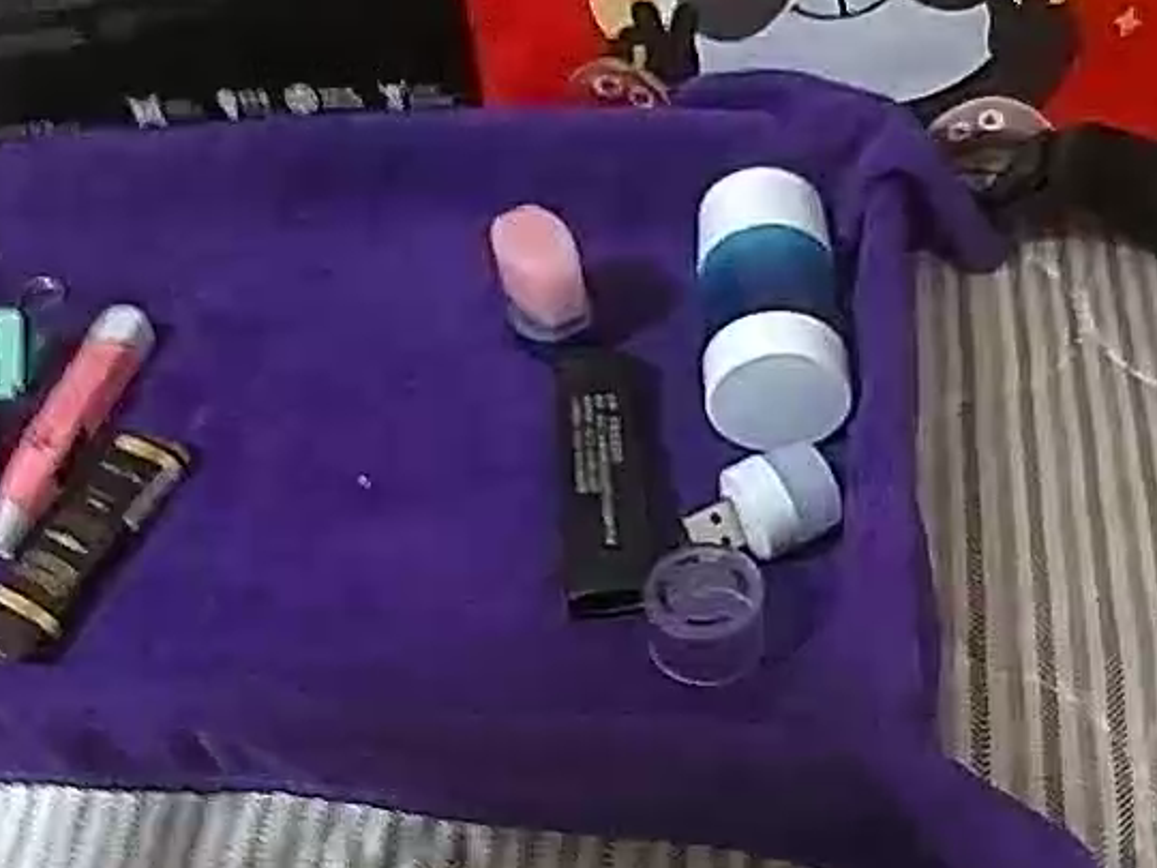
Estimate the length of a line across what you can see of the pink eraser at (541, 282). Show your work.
Actual size ≈ 3.8 cm
Edges: (523, 205), (556, 341)
Size in pixels = √((556 − 523)² + (341 − 205)²) = 140 px
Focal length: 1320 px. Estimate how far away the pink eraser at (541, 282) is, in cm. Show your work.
Depth = focal length × actual size ÷ size in pixels = 1320 × 3.8 ÷ 140 = 35.8 cm
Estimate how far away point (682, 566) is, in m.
0.291
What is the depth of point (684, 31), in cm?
36.9
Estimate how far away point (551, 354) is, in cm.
35.6
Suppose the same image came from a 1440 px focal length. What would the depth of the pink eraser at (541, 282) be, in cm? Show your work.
Depth = focal length × actual size ÷ size in pixels = 1440 × 3.8 ÷ 140 = 39.1 cm
